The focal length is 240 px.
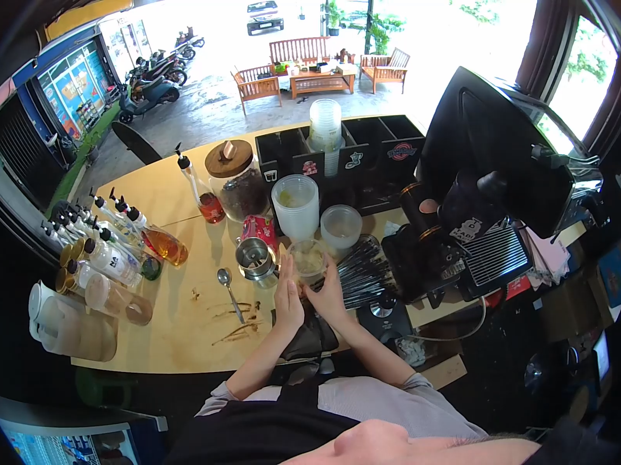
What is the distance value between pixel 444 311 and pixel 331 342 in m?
0.306

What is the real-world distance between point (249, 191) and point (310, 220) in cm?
22.9

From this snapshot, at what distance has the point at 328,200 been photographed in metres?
0.708

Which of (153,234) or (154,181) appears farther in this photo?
(154,181)

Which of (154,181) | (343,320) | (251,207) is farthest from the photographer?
(154,181)

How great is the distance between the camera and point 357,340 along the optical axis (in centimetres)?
42.5

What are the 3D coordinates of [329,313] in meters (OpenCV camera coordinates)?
(0.036, 0.162, 0.456)

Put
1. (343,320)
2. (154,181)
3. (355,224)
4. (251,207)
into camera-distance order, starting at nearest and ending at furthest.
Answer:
(343,320), (355,224), (251,207), (154,181)

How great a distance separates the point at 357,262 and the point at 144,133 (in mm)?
4867

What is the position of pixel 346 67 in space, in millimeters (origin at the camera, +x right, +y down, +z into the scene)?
(531, -2542, 2977)

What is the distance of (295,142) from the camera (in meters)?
0.593

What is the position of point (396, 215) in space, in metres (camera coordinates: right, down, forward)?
(0.252, -0.052, 0.671)

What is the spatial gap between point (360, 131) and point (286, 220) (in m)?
0.318

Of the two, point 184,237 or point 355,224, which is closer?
point 355,224

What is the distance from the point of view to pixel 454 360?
99.3 centimetres

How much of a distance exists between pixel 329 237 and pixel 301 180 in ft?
0.480

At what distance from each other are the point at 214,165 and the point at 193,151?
0.402 meters

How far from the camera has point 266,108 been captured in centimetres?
337.6

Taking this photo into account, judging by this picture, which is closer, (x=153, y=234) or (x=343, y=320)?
(x=343, y=320)

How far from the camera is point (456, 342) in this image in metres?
1.057

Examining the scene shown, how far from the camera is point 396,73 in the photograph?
3315 mm

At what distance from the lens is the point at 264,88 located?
305.9cm

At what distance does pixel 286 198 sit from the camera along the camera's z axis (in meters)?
0.522
